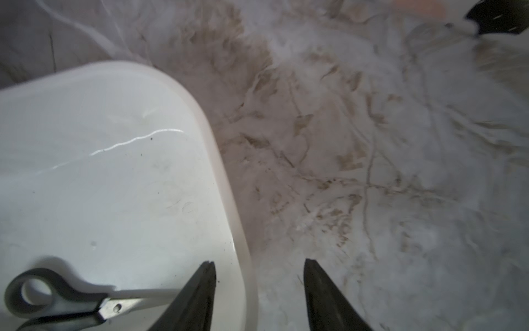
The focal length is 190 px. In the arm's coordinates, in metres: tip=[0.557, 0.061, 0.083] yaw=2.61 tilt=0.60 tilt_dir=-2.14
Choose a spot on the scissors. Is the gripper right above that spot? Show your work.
Scissors: at (76, 311)
Going straight down, the gripper lands at: (259, 240)
Offset right in the image ≈ -0.136 m
Offset up in the image ≈ -0.045 m
Image right, in the arm's axes = (cos(yaw), sin(yaw)) = (cos(2.61), sin(2.61)) = (-0.862, 0.507)
Image up, in the arm's axes = (-sin(yaw), cos(yaw)) = (-0.507, -0.862)
Move = offset right × image right + offset up × image up = -0.136 × (-0.862, 0.507) + (-0.045) × (-0.507, -0.862) = (0.140, -0.030) m
Goal = tip + move = (0.557, 0.061) + (0.140, -0.030) = (0.697, 0.031) m
Distance to move = √(0.140² + (-0.030)²) = 0.143 m
Lined up (within 0.02 m)? 0.143 ≥ 0.02, so no
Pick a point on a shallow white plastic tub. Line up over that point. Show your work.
Shallow white plastic tub: at (118, 203)
Going straight down, the gripper lands at: (259, 240)
Offset right in the image ≈ -0.116 m
Offset up in the image ≈ 0.027 m
Image right, in the arm's axes = (cos(yaw), sin(yaw)) = (cos(2.61), sin(2.61)) = (-0.862, 0.507)
Image up, in the arm's axes = (-sin(yaw), cos(yaw)) = (-0.507, -0.862)
Move = offset right × image right + offset up × image up = -0.116 × (-0.862, 0.507) + 0.027 × (-0.507, -0.862) = (0.086, -0.082) m
Goal = tip + move = (0.557, 0.061) + (0.086, -0.082) = (0.643, -0.021) m
Distance to move = √(0.086² + (-0.082)²) = 0.119 m
Already lined up (within 0.02 m)? 0.119 ≥ 0.02, so no
